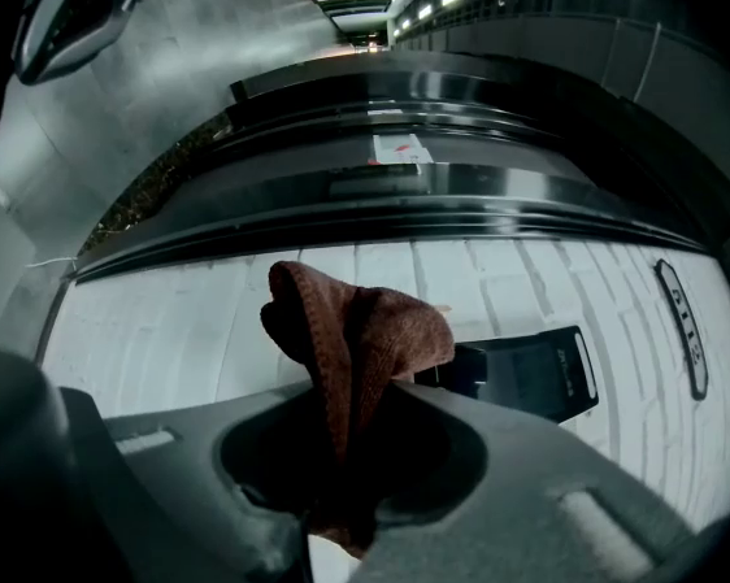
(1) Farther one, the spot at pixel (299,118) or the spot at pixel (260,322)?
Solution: That would be the spot at pixel (299,118).
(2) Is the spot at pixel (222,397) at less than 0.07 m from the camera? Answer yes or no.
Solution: No
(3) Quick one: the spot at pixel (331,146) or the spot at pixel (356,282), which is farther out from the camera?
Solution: The spot at pixel (331,146).
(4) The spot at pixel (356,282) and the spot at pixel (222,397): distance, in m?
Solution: Just about 0.167 m.
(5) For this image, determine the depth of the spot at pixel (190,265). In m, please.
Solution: 0.221 m from the camera.
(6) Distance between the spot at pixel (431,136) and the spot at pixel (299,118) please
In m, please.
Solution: Straight line: 0.795 m.
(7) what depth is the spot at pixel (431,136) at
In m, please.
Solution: Maybe 0.788 m.
